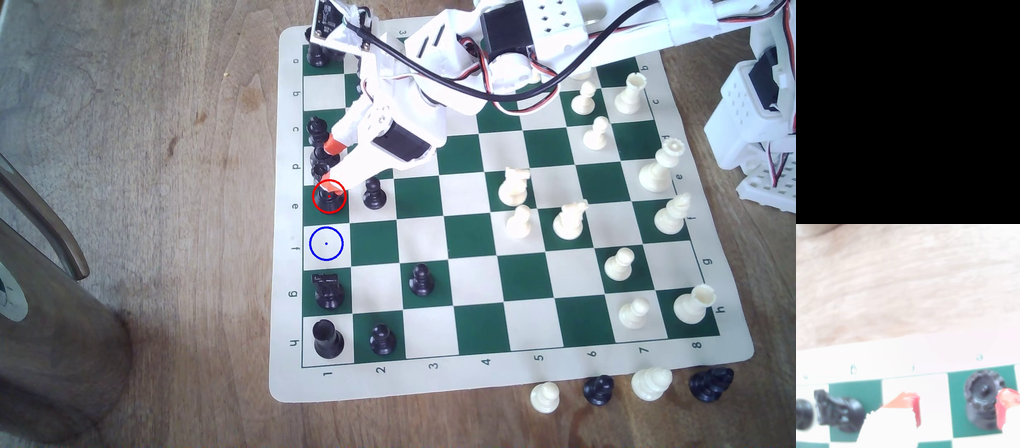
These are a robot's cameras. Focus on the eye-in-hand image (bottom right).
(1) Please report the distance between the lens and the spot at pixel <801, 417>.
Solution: The camera is 18.3 centimetres from the spot at pixel <801, 417>.
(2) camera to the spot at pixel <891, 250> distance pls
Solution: 22.3 centimetres from the camera.
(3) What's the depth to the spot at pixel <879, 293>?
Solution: It's roughly 21.2 centimetres from the lens.
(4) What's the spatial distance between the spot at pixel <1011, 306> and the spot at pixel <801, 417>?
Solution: Around 14.4 centimetres.
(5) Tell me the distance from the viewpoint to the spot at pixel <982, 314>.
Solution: I'd say 18.8 centimetres.
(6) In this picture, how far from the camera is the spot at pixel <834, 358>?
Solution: Maybe 20.3 centimetres.
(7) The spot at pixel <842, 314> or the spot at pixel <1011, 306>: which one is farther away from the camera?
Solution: The spot at pixel <842, 314> is more distant.
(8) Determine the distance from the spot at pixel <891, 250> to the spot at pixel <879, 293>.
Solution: I'd say 3.4 centimetres.
